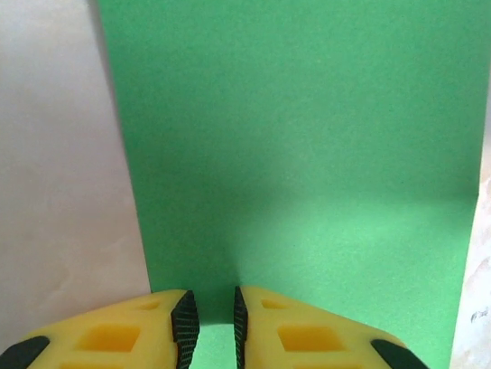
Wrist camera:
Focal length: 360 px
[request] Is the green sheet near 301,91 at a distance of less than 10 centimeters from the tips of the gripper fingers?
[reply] Yes
